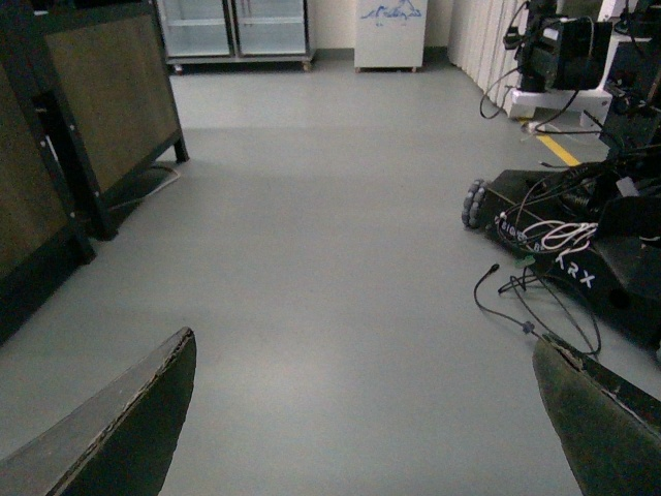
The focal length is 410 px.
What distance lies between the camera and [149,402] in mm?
77

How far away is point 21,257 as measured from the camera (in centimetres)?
98.2

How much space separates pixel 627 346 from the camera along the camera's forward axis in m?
0.826

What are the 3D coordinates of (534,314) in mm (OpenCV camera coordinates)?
(458, 139, 920)

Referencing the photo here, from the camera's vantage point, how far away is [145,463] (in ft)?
0.253

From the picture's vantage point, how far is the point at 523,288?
99.4cm

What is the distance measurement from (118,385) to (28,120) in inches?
47.48

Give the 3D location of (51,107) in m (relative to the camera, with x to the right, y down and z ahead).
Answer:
(-0.737, -0.382, 1.073)

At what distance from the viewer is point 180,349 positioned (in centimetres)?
8.9

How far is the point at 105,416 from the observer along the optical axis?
6.9cm

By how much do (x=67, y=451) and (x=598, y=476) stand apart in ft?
0.309

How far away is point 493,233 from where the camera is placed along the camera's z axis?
45.22 inches

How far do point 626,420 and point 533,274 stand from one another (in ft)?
3.435

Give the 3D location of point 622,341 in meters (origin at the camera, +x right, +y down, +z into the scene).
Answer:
(0.599, 0.182, 0.837)

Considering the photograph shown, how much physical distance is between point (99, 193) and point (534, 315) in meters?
1.247

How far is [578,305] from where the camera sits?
94.5 centimetres
